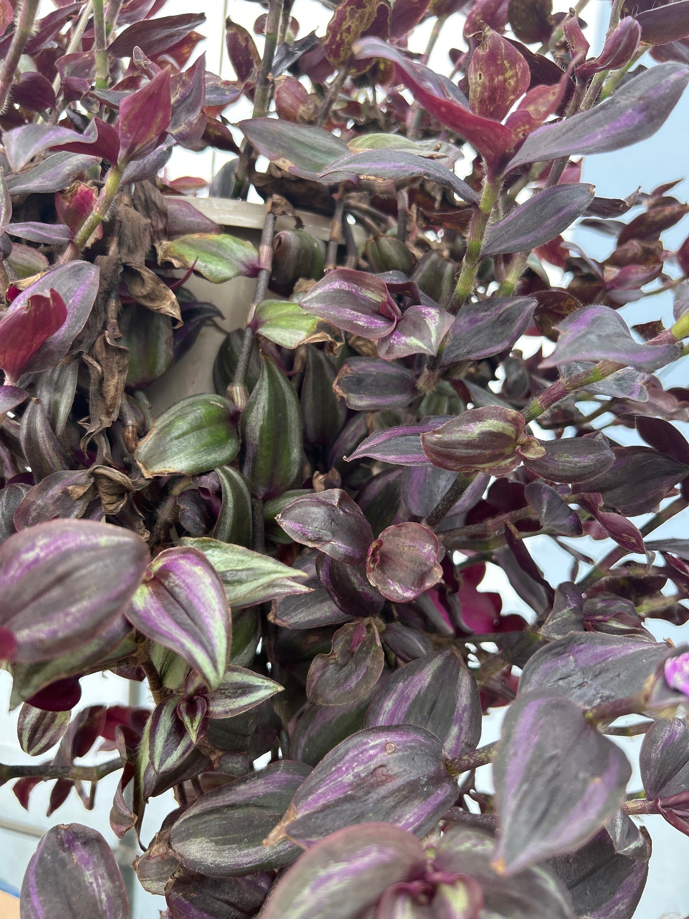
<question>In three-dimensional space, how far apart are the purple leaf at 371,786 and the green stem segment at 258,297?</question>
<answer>Around 22.8 centimetres, point to point.</answer>
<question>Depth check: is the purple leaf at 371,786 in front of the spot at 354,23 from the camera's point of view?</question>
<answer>Yes</answer>
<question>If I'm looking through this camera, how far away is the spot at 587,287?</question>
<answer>I'd estimate 47.9 centimetres.</answer>
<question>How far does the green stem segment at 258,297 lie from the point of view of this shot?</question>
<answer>Depth: 42.7 centimetres.</answer>
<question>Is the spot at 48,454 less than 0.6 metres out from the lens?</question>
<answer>Yes</answer>
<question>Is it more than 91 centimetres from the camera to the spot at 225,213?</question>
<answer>No</answer>
